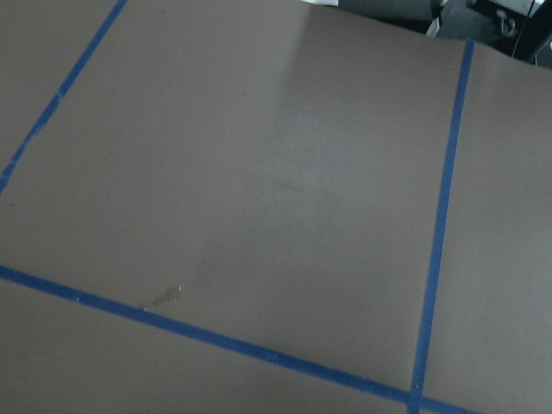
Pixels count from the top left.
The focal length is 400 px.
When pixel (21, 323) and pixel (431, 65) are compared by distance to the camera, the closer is pixel (21, 323).
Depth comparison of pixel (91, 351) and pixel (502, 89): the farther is pixel (502, 89).
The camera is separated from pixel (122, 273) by 34.2 centimeters.
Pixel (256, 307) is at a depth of 34.1 centimeters.
